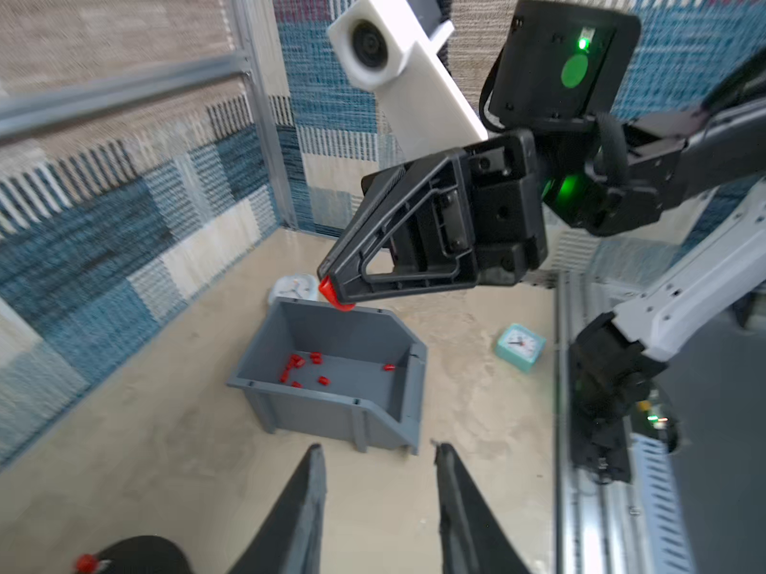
> How much do the fingers need to go left or right to get in line with the grey bin seen at column 337, row 405?
5.5 cm left
> How far forward until the jaws are level with the grey bin seen at column 337, row 405?
21.6 cm
